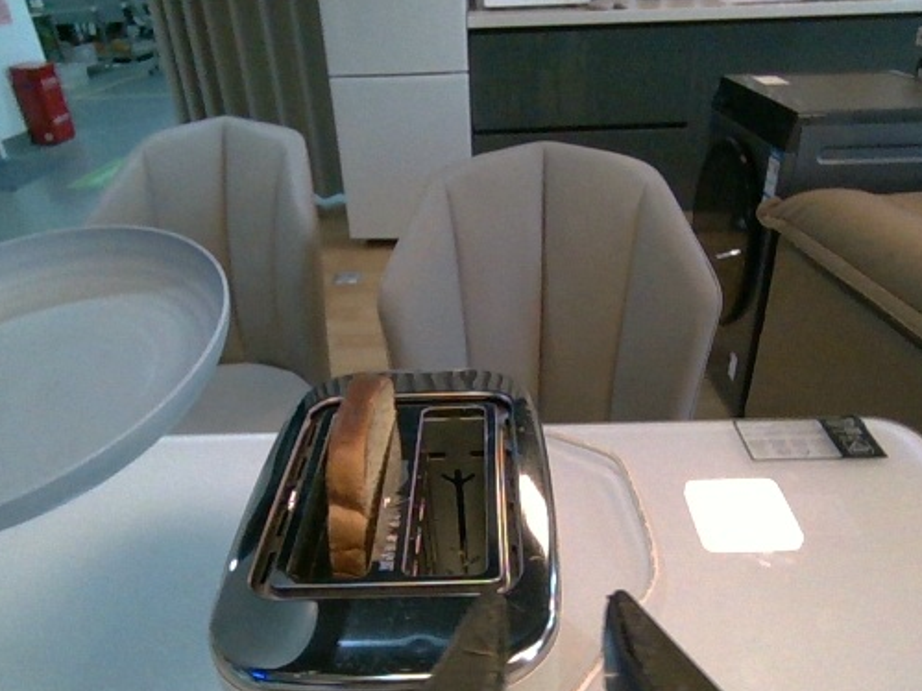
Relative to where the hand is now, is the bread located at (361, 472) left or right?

Left.

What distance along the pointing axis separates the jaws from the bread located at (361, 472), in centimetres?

22.1 centimetres.

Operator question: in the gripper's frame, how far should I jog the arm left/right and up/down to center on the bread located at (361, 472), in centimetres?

Left 7.0 centimetres; down 11.5 centimetres.

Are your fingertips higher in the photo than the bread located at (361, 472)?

No.

